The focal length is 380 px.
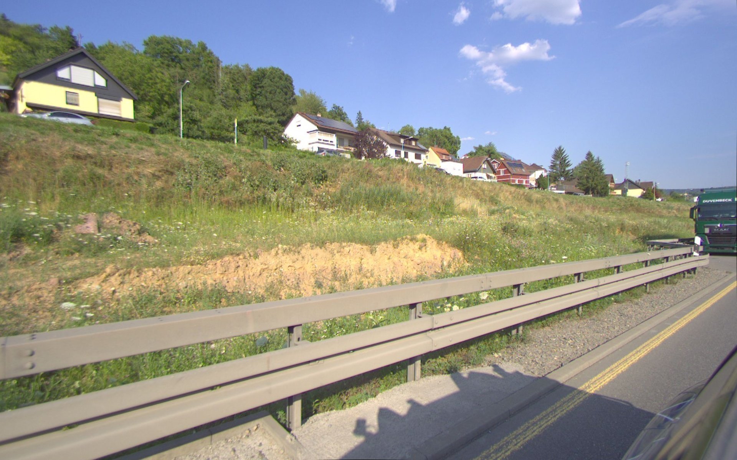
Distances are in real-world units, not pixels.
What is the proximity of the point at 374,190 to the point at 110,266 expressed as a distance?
21.0 m

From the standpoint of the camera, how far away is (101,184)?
16.7 metres

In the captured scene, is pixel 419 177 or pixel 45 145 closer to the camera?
pixel 45 145

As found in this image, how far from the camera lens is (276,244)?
9.88m

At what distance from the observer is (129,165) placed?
19.2m

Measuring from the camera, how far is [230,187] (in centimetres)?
2255

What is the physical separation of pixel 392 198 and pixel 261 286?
20051 mm

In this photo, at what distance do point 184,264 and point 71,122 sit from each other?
72.5 ft

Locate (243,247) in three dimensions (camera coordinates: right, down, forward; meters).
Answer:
(-2.79, 0.49, 8.86)

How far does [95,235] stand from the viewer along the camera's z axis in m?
8.99

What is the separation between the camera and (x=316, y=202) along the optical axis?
23494 mm

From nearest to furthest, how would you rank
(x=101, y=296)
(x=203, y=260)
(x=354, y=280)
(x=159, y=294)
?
(x=101, y=296)
(x=159, y=294)
(x=203, y=260)
(x=354, y=280)

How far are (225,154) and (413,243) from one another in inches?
752

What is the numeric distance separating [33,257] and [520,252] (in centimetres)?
1293

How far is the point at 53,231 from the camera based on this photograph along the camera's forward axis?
30.1 feet

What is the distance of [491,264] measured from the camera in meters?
10.1

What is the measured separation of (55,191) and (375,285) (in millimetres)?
14374

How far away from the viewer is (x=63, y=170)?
17.1 meters

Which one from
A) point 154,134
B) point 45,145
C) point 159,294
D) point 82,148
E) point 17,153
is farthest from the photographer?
point 154,134

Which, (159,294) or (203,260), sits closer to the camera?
(159,294)

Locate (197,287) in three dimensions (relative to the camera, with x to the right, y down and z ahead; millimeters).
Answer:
(-3268, 1171, 7509)

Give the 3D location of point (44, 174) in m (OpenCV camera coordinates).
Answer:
(-13.97, -2.14, 16.67)
